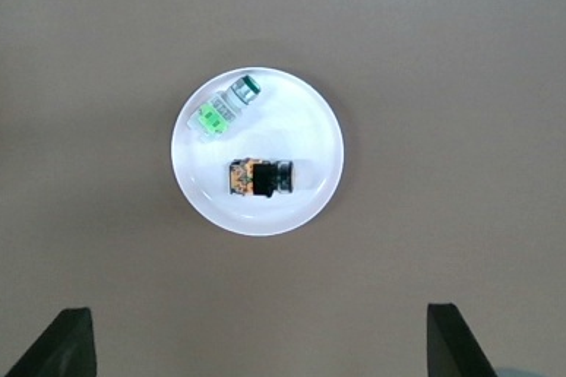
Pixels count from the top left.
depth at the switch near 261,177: 59.7 centimetres
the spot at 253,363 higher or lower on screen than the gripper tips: lower
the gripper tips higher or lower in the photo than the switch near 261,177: lower
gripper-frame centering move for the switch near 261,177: left by 2.3 centimetres, down by 6.1 centimetres
